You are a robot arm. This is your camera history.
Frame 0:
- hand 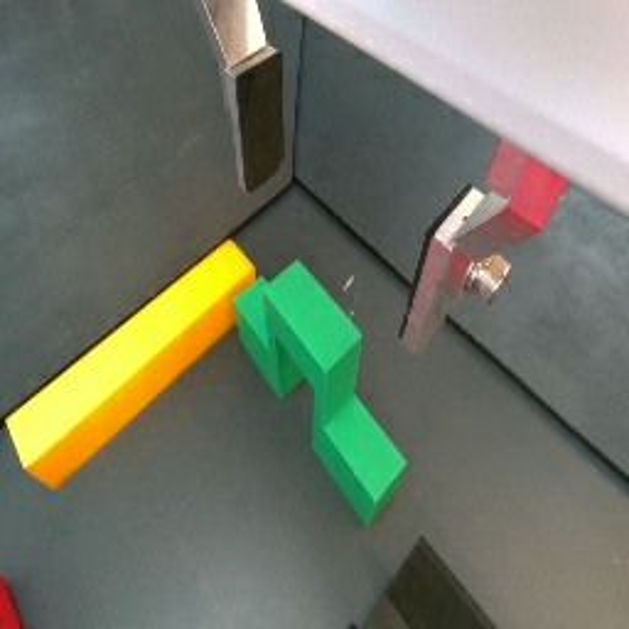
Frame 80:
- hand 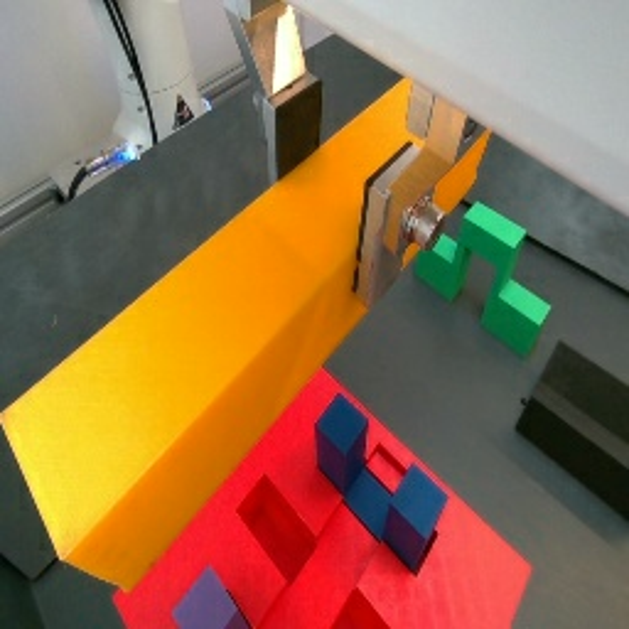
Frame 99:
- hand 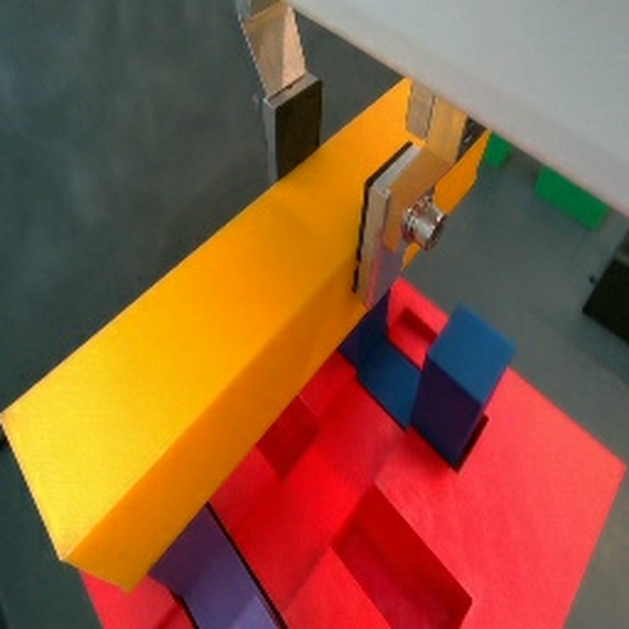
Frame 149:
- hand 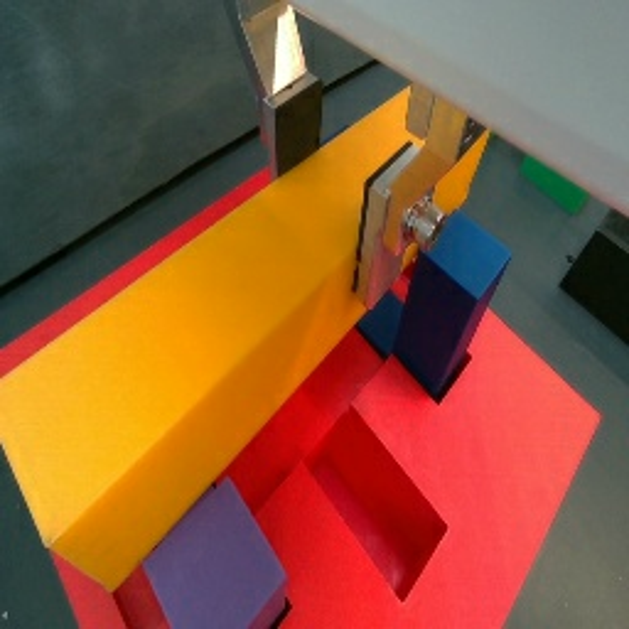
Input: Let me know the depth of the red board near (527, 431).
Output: Somewhere near 196 mm.
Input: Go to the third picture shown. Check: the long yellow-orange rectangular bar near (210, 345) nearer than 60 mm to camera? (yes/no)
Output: No
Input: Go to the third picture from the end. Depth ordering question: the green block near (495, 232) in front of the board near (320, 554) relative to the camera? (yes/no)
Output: No
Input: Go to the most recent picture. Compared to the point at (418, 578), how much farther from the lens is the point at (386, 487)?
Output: 37 mm.
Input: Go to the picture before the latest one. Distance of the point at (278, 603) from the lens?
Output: Roughly 195 mm from the viewpoint.
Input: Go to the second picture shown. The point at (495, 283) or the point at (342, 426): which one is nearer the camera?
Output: The point at (342, 426), by the look of it.
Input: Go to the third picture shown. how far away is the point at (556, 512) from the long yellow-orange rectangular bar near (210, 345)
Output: Looks like 191 mm.
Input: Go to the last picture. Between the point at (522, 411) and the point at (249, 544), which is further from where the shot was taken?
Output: I'd go with the point at (522, 411).
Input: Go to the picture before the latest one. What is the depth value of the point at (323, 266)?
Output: It's about 121 mm away.
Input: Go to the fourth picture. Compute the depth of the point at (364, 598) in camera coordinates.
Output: The depth is 158 mm.
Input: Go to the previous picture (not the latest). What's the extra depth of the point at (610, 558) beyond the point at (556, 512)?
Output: Roughly 36 mm farther from the camera.
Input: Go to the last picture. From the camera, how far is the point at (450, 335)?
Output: About 171 mm from the camera.
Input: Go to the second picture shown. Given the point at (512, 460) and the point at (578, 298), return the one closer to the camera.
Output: the point at (512, 460)
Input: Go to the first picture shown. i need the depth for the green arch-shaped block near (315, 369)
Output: Maybe 228 mm.
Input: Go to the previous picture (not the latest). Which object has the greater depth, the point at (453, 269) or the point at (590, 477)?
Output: I'd go with the point at (453, 269).
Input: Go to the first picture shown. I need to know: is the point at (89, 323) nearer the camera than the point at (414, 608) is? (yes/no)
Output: No
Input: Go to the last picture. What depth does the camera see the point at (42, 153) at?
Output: It's 281 mm away.
